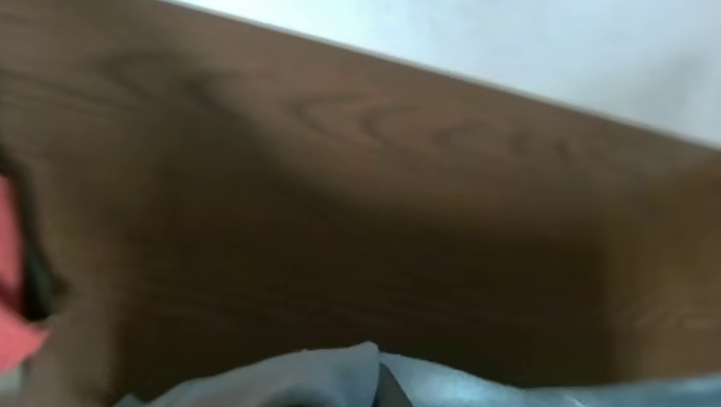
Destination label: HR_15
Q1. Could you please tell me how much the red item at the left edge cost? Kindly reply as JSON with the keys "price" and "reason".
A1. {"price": null, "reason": "The price can't be told from the photo."}

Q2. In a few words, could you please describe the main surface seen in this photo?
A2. A brown wood-grain surface

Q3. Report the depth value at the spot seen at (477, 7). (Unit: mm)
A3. 598

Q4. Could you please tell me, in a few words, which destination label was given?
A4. HR_15

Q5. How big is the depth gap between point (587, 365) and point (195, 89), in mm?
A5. 118

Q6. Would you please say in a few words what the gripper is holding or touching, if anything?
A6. Unclear; possibly pale, cloth-like material

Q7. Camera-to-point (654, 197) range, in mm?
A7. 841

